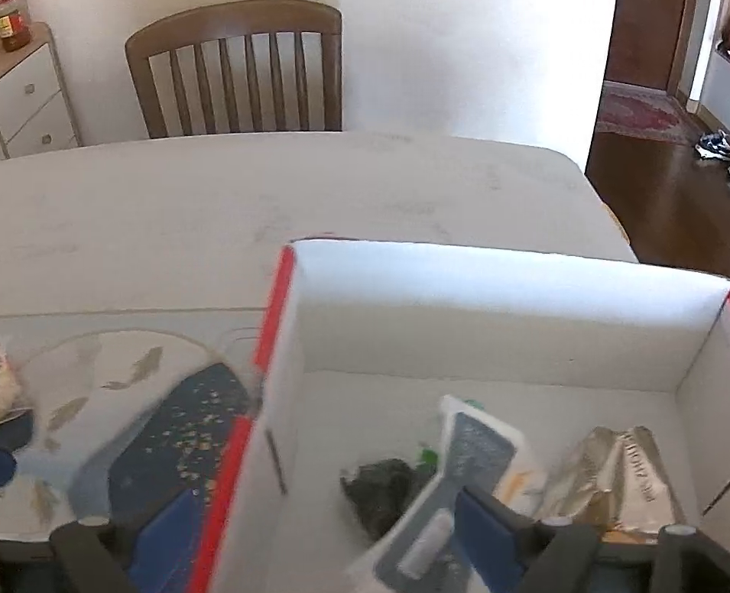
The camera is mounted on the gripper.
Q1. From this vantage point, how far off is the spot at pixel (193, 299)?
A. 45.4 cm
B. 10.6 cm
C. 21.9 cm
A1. A

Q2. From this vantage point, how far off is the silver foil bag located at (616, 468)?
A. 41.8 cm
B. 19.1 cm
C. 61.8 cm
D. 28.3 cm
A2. D

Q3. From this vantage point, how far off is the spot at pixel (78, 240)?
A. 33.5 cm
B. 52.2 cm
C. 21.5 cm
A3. B

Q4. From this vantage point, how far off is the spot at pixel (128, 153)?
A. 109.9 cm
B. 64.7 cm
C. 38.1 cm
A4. B

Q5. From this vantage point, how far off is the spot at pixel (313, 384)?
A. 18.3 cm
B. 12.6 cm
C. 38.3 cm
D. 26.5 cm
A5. C

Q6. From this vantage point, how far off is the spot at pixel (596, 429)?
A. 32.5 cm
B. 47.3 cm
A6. A

